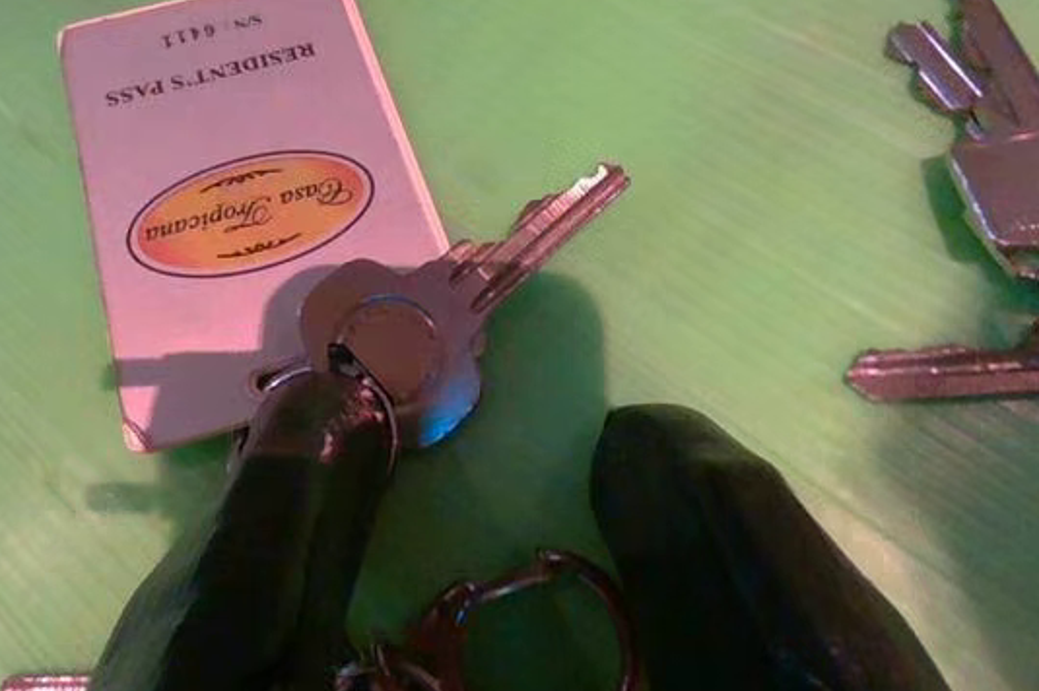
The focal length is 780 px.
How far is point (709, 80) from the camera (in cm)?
12.2
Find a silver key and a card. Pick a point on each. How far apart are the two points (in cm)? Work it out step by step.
Silver key: pixel (406, 327), depth ≈ 10.6 cm
Card: pixel (251, 165), depth ≈ 12.3 cm
Gap across the image ≈ 3.6 cm
Depth gap = 12.3 - 10.6 = 1.7 cm
Total distance = √(gap across the image² + depth gap²) = √(3.6² + 1.7²) = 4.0 cm
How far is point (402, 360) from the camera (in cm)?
10.4
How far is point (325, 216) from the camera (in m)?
0.118
